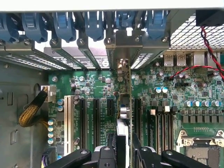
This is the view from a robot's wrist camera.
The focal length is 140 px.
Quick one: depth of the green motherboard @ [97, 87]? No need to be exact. I'd say 0.21 m.
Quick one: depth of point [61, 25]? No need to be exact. I'd say 0.09 m.
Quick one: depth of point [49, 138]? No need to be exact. I'd say 0.20 m.
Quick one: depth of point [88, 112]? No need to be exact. I'd say 0.21 m.
